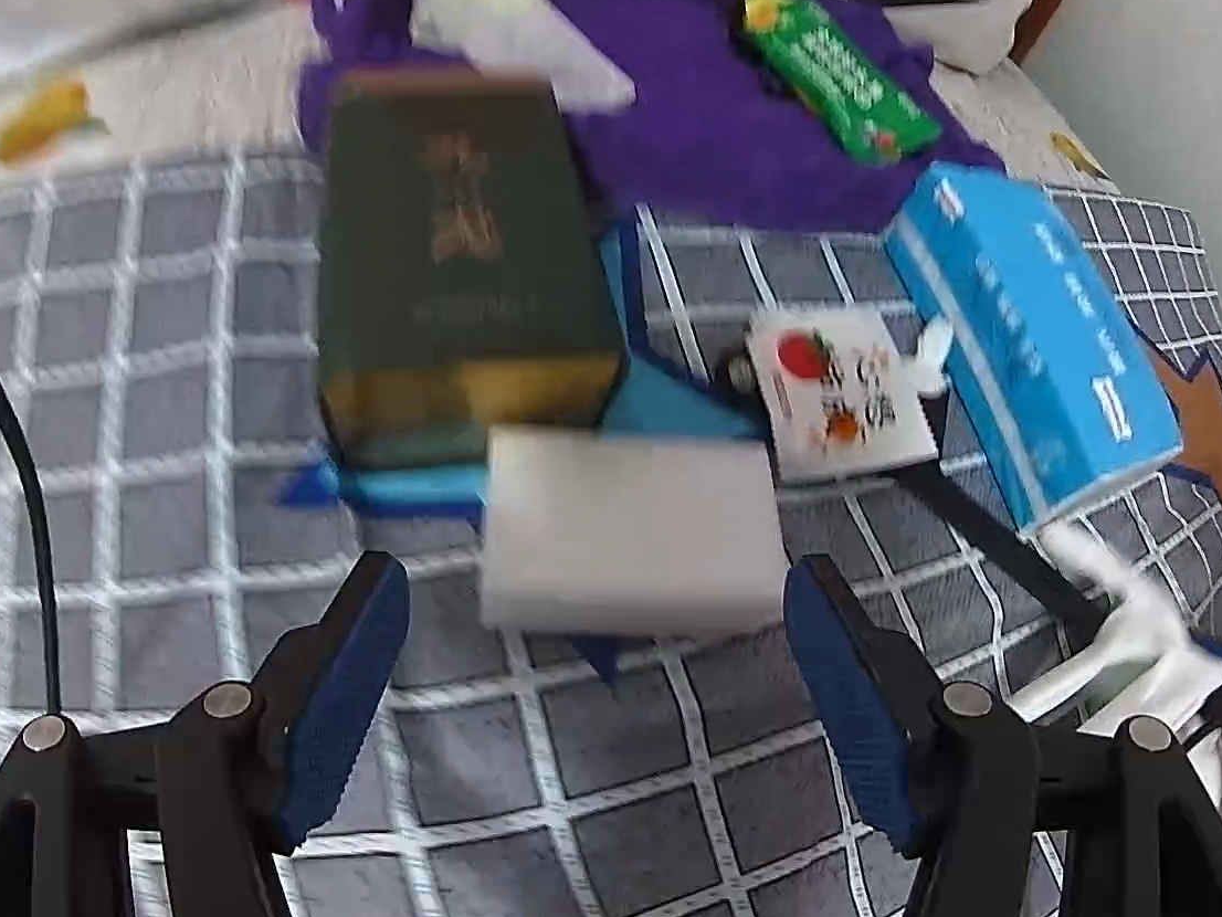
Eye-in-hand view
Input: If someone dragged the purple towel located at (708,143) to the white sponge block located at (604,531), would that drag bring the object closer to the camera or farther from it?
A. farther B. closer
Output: B
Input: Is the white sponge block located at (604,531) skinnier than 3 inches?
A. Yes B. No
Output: A
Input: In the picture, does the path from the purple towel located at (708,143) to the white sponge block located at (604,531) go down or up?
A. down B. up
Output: A
